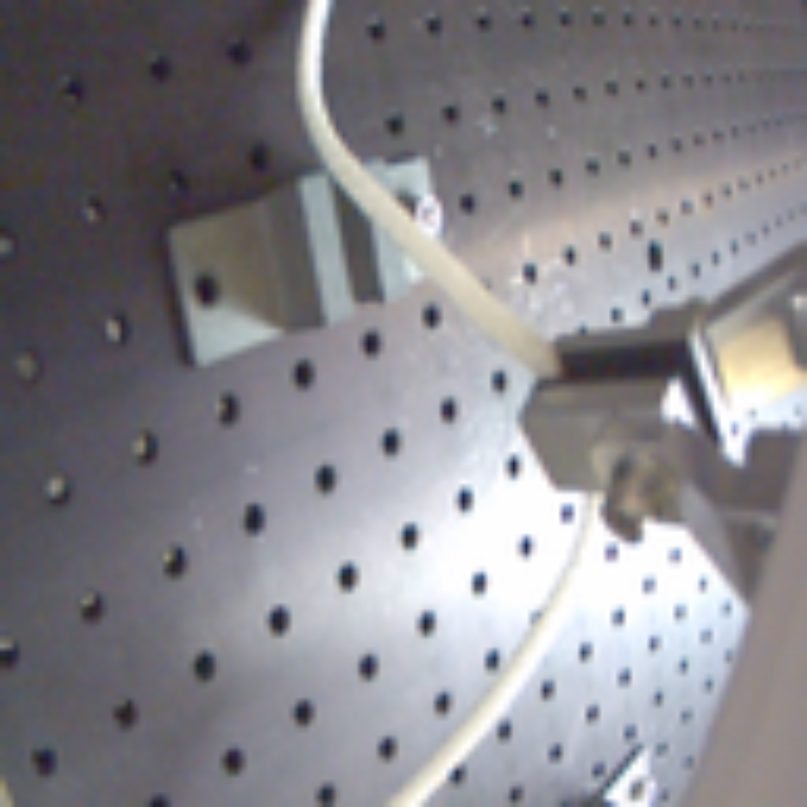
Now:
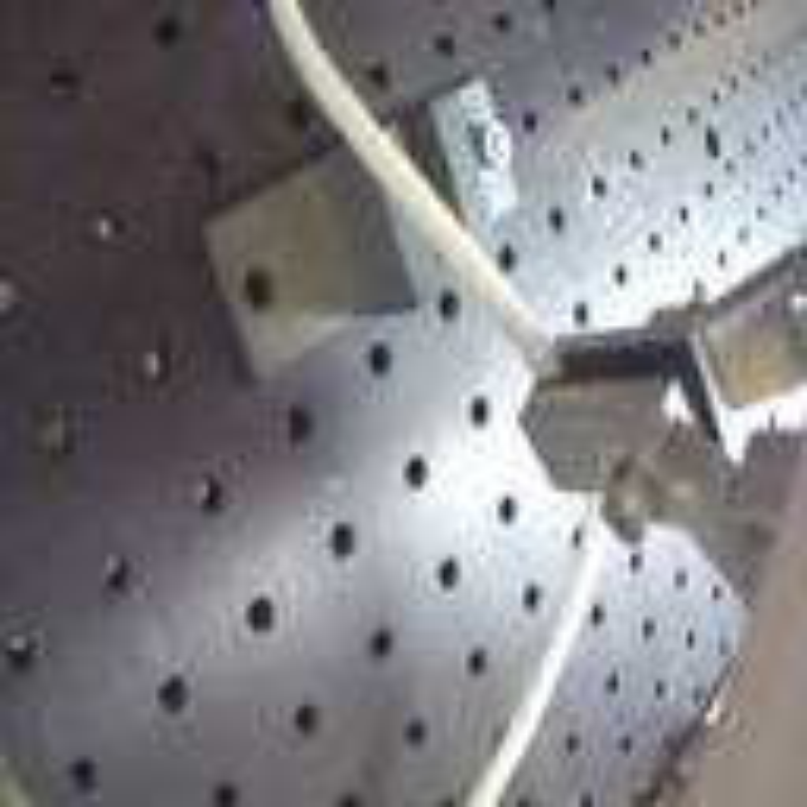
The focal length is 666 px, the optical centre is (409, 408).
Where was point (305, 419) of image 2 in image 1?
[234, 406]
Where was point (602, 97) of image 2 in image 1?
[542, 196]
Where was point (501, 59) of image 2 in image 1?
[446, 145]
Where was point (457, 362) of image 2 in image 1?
[374, 394]
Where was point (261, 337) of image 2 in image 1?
[203, 329]
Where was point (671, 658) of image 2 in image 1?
[570, 726]
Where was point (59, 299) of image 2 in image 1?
[47, 258]
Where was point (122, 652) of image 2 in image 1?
[56, 557]
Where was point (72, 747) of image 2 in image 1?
[2, 626]
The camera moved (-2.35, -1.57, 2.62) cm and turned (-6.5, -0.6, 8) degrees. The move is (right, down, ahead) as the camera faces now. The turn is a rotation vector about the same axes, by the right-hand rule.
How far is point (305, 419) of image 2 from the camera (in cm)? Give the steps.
Match in image 1: (234, 406)
Lens distortion: small
With the camera's turn undone = (234, 406) rotated by (6.5, 0.6, -8) degrees = (237, 354)
Shift in x = 237 - 305 = -68 px
Pixels from centre = 237 - 409 = -172 px
Depth = (focal length * move right - pixels from centre * move ahead) / shift = (666 * (-2.35) - (-172) * 2.62) / (-68) = (-1565.1 - (-450.64)) / (-68) = -1114.46 / (-68) = 16.4 cm
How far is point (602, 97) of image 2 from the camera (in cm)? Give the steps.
Match in image 1: (542, 196)
Lens distortion: too large to triangulate
Estimated depth ≈ 21.2 cm
